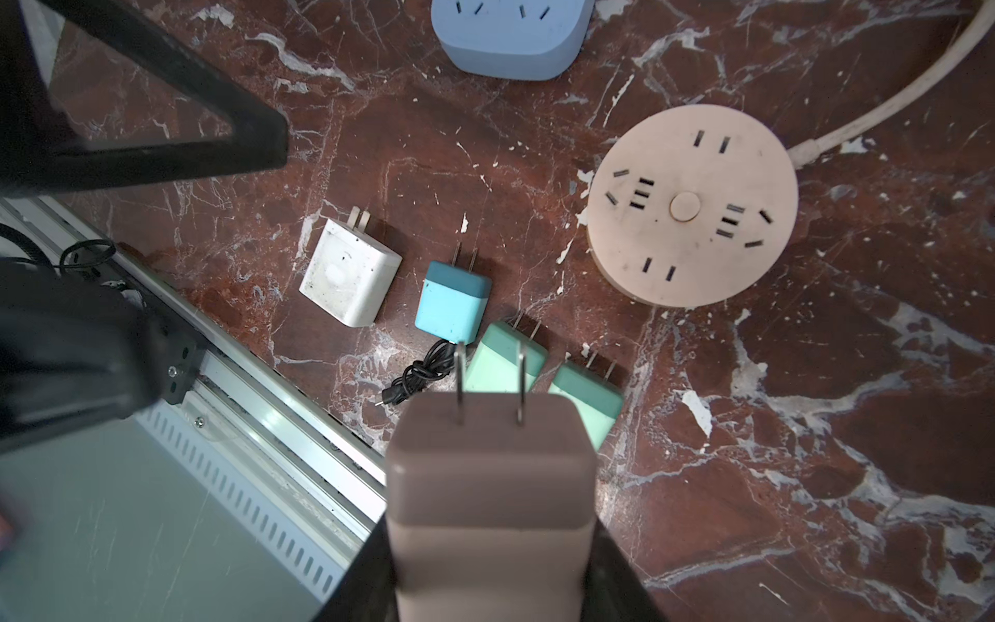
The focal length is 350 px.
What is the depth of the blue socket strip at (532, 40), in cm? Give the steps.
True span ≈ 9.0 cm
Edge pixels: (439, 40), (583, 40)
Apparent span = 583 - 439 = 144 px
Depth = focal length * true span / apparent span = 350 * 9.0 / 144 = 21.9 cm
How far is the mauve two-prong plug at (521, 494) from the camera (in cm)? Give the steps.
True span ≈ 3.9 cm
Edge pixels: (386, 494), (595, 494)
Apparent span = 595 - 386 = 209 px
Depth = focal length * true span / apparent span = 350 * 3.9 / 209 = 6.5 cm
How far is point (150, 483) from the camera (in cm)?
35.5
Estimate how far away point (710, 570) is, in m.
0.214
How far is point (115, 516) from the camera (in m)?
0.372
